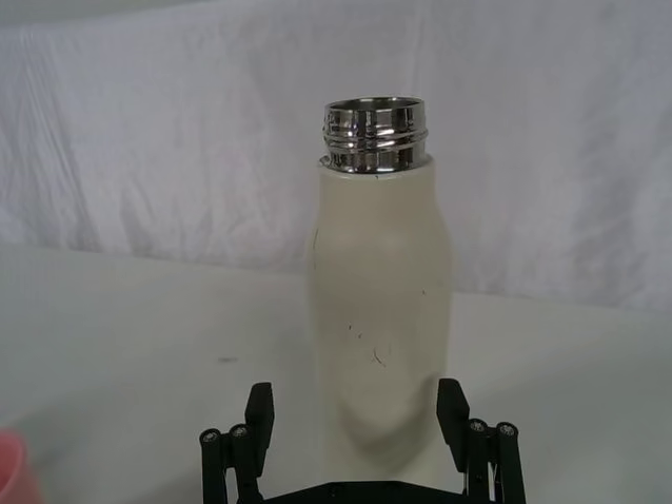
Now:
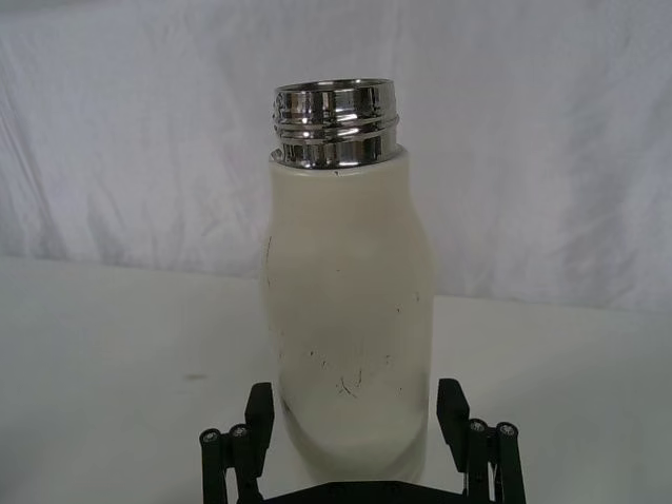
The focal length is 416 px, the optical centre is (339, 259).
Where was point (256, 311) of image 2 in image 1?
[282, 302]
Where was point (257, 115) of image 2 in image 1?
[285, 118]
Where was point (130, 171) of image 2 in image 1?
[163, 169]
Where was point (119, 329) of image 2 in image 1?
[155, 315]
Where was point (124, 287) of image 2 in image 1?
[157, 277]
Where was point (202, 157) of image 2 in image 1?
[232, 157]
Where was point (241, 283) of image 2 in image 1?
[267, 276]
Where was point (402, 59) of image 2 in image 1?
[424, 69]
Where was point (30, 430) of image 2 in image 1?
[82, 402]
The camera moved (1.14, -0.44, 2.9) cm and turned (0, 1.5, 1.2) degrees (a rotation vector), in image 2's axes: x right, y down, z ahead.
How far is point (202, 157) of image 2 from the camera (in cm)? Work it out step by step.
Match in image 1: (232, 157)
Lens distortion: small
Without the rotation = (232, 157) rotated by (0, -1.5, -1.2) degrees = (218, 159)
Parallax in x = 218 - 202 = 16 px
Pixels from centre = 218 - 339 = -121 px
Depth = (focal length × move right - pixels from centre × move ahead) / parallax = (416 × 1.14 - (-121) × 2.9) / 16 = (474.24 - (-350.9)) / 16 = 825.14 / 16 = 51.6 cm
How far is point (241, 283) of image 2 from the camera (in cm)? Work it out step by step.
Match in image 1: (267, 276)
Lens distortion: small
Without the rotation = (267, 276) rotated by (0, -1.5, -1.2) degrees = (256, 278)
Parallax in x = 256 - 241 = 15 px
Pixels from centre = 256 - 339 = -83 px
Depth = (focal length × move right - pixels from centre × move ahead) / parallax = (416 × 1.14 - (-83) × 2.9) / 15 = (474.24 - (-240.7)) / 15 = 714.94 / 15 = 47.7 cm
